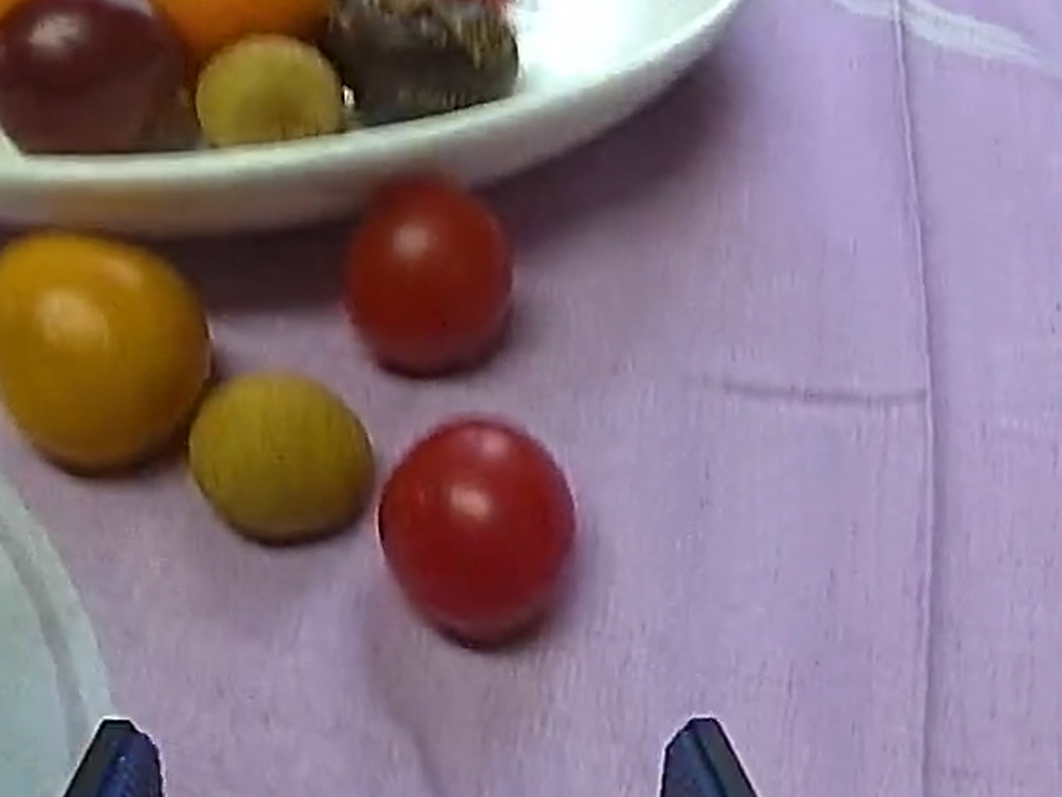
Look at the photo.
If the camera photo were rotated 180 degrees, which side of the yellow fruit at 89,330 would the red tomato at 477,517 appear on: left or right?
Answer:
left
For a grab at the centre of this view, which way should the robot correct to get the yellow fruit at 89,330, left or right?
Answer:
left
